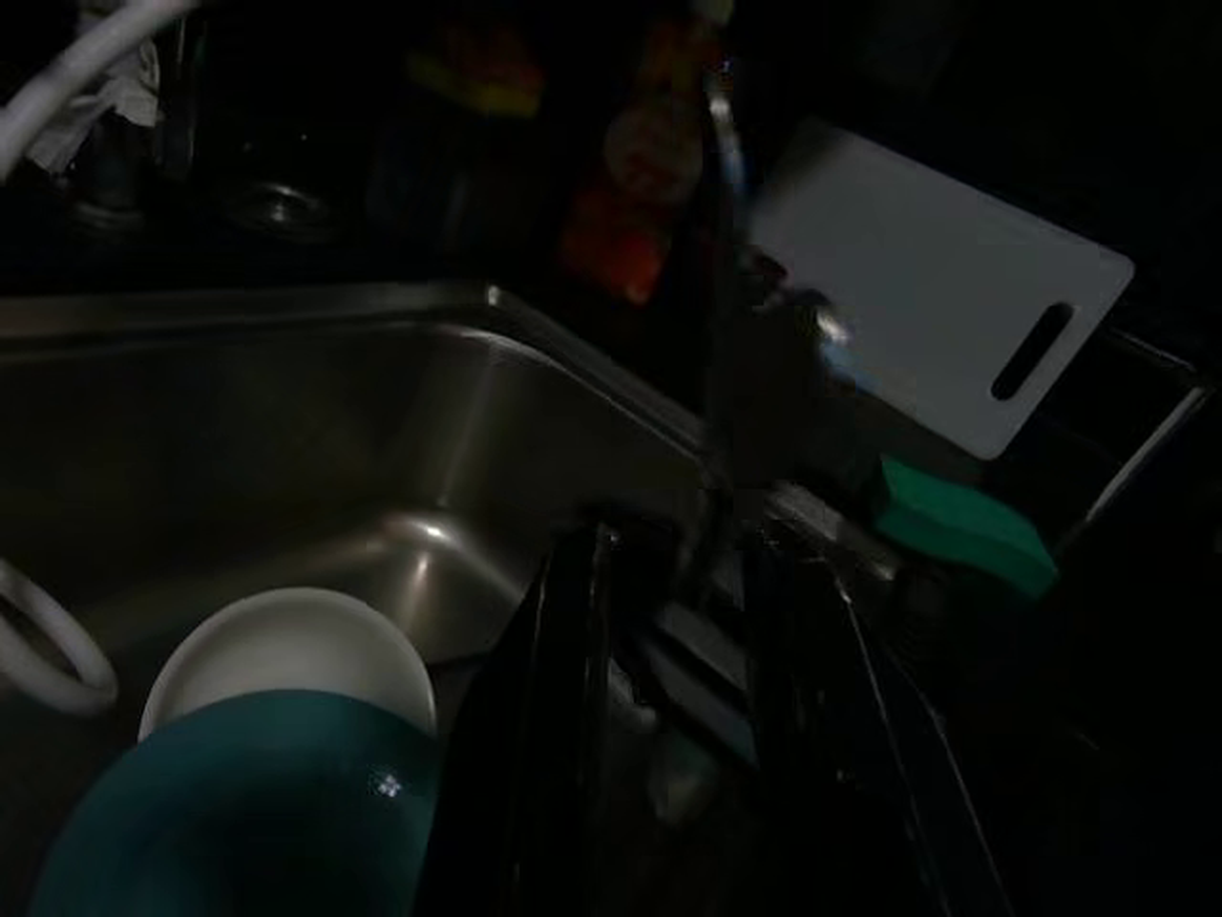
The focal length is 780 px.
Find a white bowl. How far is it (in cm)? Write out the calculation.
Pixel: (287, 658)
Edges: (165, 666), (420, 659)
Size in the image = √((420 - 165)² + (666 - 659)²) = 255 px
Actual size ≈ 12.9 cm
Depth = focal length × actual size / size in the image = 780 × 12.9 / 255 = 39.5 cm
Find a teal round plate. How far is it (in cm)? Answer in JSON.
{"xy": [230, 805], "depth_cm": 36.1}
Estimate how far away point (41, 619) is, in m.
0.329
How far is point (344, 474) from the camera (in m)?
0.531
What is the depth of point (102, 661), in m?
0.317
